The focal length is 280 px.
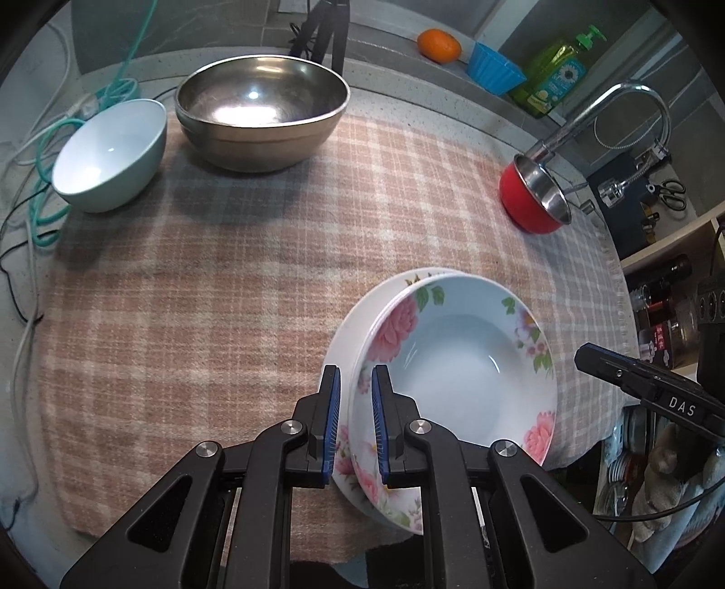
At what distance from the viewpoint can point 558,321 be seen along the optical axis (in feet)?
0.96

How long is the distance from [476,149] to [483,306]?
0.37 m

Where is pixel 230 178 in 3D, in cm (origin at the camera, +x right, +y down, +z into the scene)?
(-11.0, -10.6, 20.6)

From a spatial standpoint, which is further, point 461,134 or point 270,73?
point 461,134

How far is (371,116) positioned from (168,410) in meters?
0.42

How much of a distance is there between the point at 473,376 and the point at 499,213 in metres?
0.22

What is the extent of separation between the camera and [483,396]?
0.19 m

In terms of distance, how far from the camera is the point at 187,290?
172 millimetres

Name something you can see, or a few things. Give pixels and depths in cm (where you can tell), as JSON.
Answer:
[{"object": "red bowl", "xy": [535, 194]}, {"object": "floral deep plate", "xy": [458, 362], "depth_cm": 18.8}, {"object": "faucet", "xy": [586, 117]}, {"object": "soap bottle", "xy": [557, 73]}, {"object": "pale green bowl", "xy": [111, 153]}, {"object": "steel bowl", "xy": [263, 108], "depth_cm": 21.3}]

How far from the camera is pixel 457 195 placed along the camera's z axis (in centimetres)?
28.7

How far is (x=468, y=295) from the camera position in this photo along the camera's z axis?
18.5cm

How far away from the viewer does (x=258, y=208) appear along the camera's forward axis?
20.6cm

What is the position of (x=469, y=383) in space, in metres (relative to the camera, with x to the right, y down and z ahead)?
(0.082, 0.060, 0.188)

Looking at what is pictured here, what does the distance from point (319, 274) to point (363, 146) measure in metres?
0.16

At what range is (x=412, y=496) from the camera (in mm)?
138

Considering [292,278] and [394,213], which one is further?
[394,213]

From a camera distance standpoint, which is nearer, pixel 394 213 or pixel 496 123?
pixel 394 213

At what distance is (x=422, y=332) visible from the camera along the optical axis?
178 millimetres
